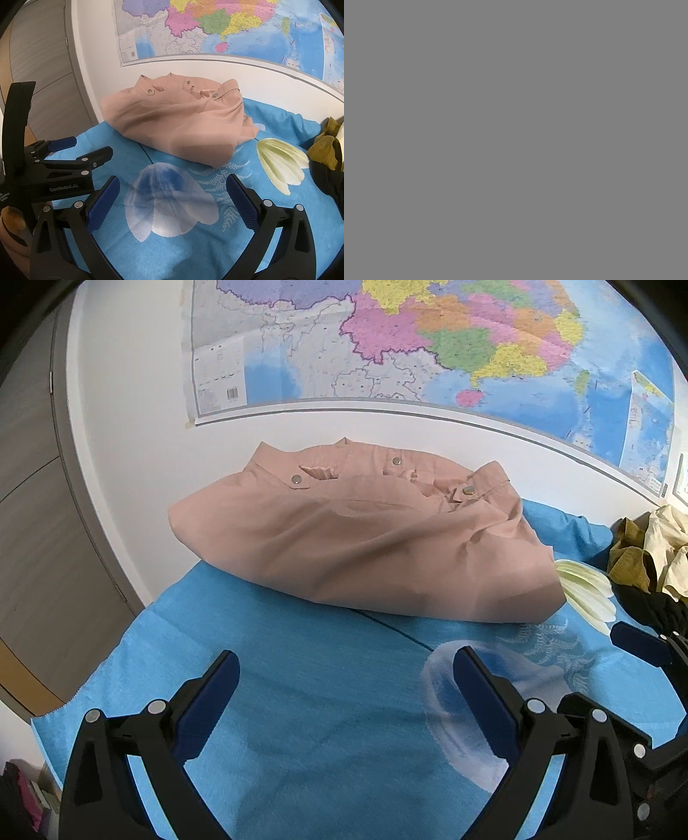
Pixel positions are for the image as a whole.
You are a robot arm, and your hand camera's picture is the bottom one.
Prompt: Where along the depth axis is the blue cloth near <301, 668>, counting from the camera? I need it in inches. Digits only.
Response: 8.3

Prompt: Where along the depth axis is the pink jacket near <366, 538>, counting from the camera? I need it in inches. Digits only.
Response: 10.4

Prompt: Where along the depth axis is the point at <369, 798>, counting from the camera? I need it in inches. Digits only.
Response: 5.0

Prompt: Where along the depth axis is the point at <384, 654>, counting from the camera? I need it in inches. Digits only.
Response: 8.6

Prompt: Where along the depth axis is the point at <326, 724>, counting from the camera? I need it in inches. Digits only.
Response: 6.8

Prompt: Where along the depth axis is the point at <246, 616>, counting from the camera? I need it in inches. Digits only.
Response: 10.0

